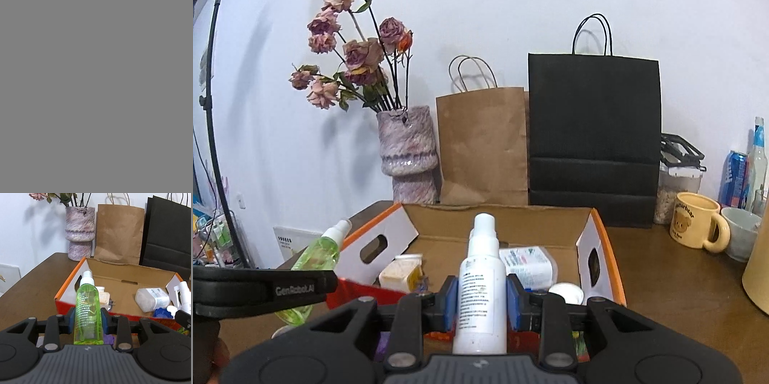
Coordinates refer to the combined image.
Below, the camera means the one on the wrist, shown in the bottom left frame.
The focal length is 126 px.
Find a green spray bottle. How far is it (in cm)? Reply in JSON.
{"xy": [88, 310], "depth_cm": 13.5}
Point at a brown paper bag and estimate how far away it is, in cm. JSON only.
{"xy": [120, 234], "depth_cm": 49.5}
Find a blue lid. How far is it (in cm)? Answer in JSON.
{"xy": [162, 313], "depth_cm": 26.4}
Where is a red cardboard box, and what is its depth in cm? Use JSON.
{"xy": [69, 277], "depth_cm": 28.9}
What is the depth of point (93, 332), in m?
0.117
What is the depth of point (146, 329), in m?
0.076
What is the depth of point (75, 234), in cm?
48.3
